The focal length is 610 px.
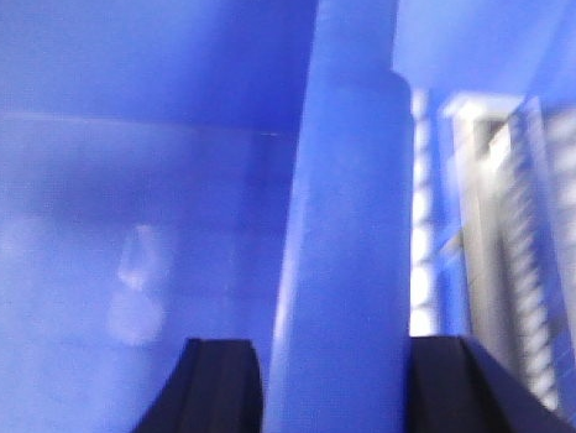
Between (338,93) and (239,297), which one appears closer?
(338,93)

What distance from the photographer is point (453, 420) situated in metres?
0.088

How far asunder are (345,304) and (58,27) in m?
0.219

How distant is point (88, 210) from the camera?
0.302m

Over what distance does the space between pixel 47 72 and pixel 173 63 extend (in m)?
0.064

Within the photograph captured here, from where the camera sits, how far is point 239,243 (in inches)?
11.51

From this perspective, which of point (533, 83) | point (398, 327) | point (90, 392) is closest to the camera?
point (398, 327)

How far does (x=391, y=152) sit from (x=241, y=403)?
61mm

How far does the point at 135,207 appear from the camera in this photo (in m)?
0.302

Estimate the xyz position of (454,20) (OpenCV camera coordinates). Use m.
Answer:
(0.123, -0.145, 0.444)

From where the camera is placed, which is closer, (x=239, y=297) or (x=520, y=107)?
(x=239, y=297)

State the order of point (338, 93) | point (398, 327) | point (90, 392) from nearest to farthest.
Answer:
point (398, 327), point (338, 93), point (90, 392)

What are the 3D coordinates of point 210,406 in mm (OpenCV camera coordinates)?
(-11, 28, 92)

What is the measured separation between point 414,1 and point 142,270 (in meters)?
0.272

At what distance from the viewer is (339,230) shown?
0.382 feet

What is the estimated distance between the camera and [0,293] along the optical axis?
0.286 meters

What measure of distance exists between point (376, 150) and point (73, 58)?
0.208 metres

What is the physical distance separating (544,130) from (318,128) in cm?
44.3

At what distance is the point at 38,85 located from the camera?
30.6 centimetres

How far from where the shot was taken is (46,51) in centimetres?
28.5

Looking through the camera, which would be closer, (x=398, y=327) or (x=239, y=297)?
(x=398, y=327)

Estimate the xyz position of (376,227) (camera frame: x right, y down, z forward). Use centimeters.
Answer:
(1.7, 0.2, 11.7)

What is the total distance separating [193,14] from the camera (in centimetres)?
25.5
